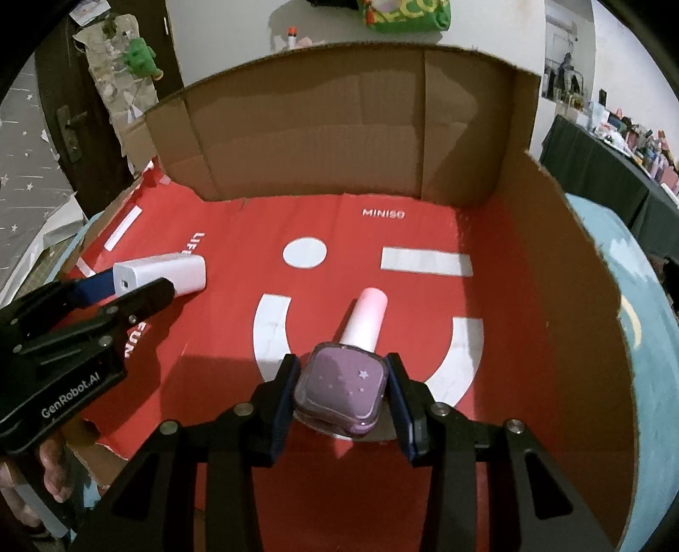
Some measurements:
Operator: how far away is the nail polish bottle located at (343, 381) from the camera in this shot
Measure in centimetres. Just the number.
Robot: 9.5
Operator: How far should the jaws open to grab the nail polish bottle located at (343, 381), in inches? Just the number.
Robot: 1.3
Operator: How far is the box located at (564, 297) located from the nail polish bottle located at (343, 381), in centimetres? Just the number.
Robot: 10.9
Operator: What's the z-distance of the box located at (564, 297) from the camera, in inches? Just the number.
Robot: 3.5
